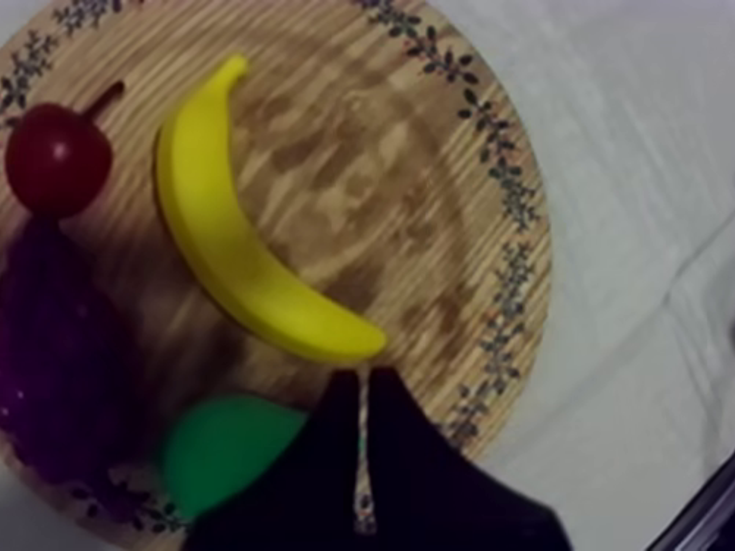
range delta pixel (663, 132) minus pixel (185, 235):
11.0 cm
measured distance pixel (0, 460) to pixel (477, 125):
31.2 cm
range to pixel (723, 355):
36.0 cm
lens-to-pixel (477, 125) distance:
29.4 cm
pixel (575, 463) compared to pixel (141, 434), nearer:
pixel (141, 434)
sensor-to-pixel (0, 460) distance:
23.9 cm
